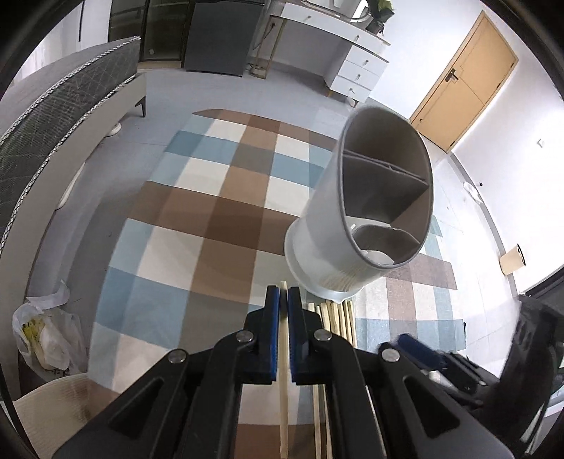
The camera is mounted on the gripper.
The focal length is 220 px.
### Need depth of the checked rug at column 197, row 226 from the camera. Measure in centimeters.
Around 25.7cm.

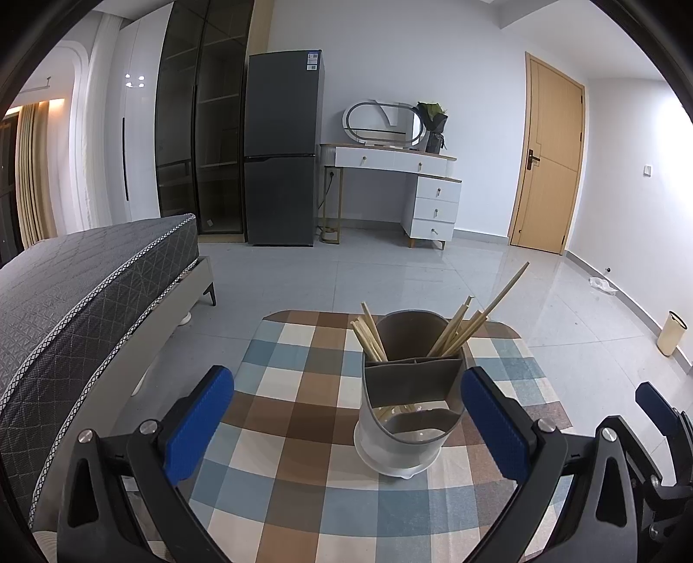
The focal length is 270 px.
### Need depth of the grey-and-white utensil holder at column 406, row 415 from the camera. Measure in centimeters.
Around 23.5cm.

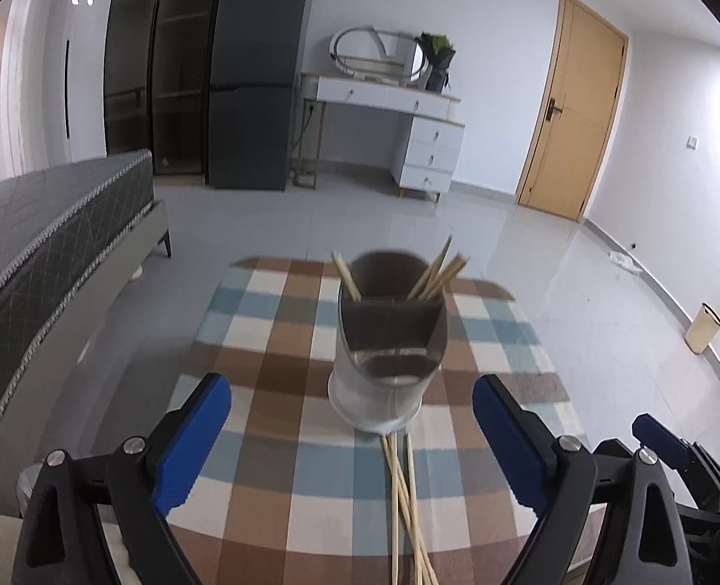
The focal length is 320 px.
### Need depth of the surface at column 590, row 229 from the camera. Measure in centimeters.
Around 253.6cm.

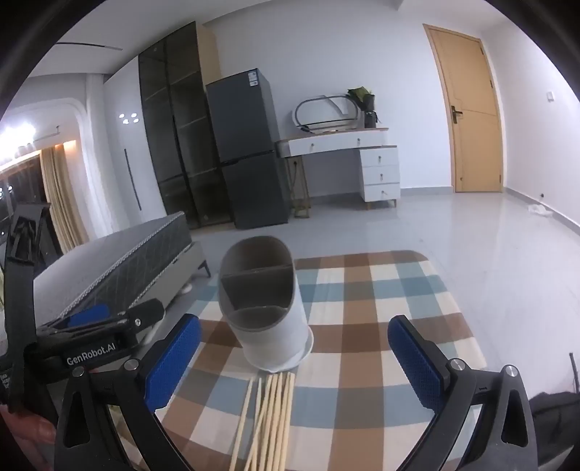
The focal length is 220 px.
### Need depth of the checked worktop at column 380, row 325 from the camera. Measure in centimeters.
Around 34.7cm.

